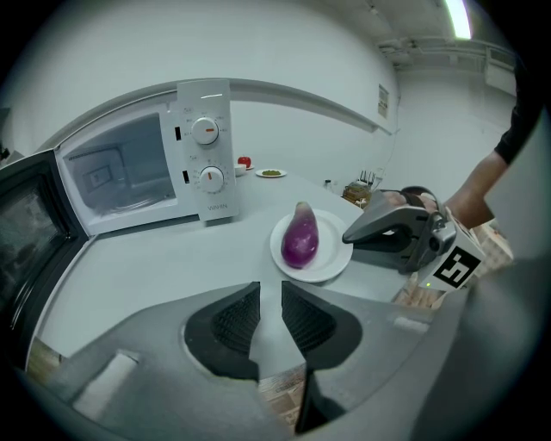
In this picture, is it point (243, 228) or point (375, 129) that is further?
point (375, 129)

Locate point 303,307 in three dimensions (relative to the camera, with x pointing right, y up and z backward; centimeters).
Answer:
(1.9, -5.4, -6.9)

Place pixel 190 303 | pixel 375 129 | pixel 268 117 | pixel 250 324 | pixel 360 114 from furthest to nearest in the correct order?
1. pixel 375 129
2. pixel 360 114
3. pixel 268 117
4. pixel 250 324
5. pixel 190 303

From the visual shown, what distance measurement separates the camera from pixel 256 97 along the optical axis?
0.990m

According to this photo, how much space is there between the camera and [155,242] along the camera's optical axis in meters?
0.207

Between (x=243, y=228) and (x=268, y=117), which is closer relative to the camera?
(x=243, y=228)

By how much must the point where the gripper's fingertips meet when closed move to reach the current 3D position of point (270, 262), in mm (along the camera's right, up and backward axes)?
(-11, -12, -79)

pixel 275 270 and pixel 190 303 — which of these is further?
pixel 275 270

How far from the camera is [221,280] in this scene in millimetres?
159

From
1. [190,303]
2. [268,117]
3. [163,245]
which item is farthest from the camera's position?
[268,117]

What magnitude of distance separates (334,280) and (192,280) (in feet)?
0.647

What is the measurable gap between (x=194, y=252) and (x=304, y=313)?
19.9 centimetres

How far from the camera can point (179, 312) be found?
0.053 m

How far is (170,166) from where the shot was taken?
195 millimetres

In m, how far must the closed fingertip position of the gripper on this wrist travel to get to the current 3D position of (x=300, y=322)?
0.043

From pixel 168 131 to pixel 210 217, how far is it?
17.9 centimetres

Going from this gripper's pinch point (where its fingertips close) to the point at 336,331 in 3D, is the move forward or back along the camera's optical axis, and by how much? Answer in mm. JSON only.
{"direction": "back", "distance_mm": 71}

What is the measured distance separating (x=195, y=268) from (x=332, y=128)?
6.761 ft

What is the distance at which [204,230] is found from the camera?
24.8 cm

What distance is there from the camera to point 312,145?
1.501 meters

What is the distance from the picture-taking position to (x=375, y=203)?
0.151m

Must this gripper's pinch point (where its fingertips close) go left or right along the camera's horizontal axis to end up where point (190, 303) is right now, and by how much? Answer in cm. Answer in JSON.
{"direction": "left", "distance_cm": 5.9}

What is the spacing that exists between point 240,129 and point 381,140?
277.0 centimetres

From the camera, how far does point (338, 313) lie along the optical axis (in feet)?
0.158

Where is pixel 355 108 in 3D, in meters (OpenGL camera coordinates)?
(1.153, 1.538, -1.317)

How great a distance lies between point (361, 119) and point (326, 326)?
2.614 meters

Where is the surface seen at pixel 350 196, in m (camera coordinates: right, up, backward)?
(1.386, 0.386, -2.095)
